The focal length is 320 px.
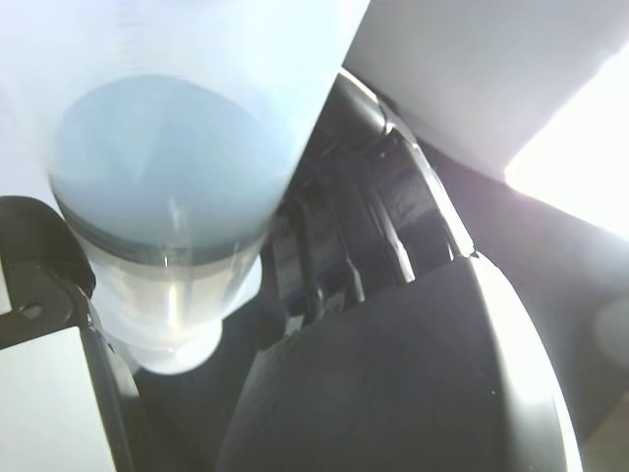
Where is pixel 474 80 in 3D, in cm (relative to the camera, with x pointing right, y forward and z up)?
(19.6, 44.2, 22.9)

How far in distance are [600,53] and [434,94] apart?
20.2cm

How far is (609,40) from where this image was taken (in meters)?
0.372

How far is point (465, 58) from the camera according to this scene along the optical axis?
42.6 centimetres

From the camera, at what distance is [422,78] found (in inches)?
17.86

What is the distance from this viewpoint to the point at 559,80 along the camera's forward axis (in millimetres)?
427

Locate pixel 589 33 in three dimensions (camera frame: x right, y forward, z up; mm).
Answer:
(309, 374, 255)

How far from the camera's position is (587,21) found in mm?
365

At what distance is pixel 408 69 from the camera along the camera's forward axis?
1.477ft

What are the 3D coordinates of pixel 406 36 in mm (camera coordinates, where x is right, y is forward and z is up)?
(98, 423, 277)

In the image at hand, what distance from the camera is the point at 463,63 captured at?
43.0cm

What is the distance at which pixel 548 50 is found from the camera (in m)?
0.404

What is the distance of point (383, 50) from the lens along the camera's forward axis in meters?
0.440
